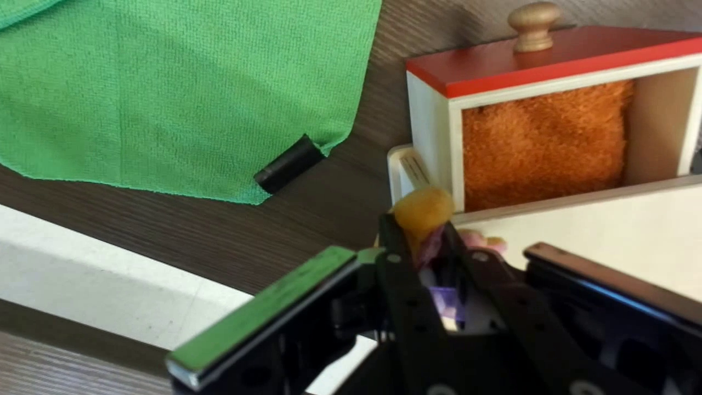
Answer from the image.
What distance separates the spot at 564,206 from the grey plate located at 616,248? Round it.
not found
Point to the open drawer.
576,52
